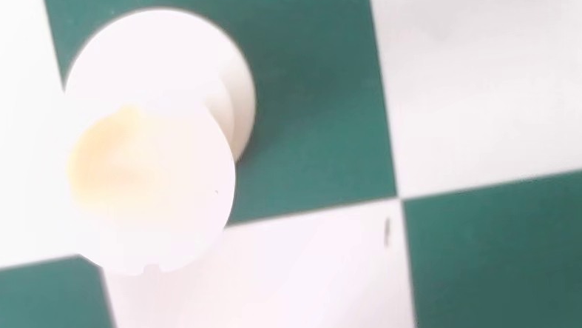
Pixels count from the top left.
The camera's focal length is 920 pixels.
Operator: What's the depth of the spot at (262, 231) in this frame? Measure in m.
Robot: 0.108 meters
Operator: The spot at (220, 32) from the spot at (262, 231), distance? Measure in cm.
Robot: 2.4 centimeters
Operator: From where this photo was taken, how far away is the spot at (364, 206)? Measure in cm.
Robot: 10.8 centimeters
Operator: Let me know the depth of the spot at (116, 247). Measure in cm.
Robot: 7.5 centimeters
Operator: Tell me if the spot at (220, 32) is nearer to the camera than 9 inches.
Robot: Yes
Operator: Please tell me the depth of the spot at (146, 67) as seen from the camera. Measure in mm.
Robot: 87 millimeters
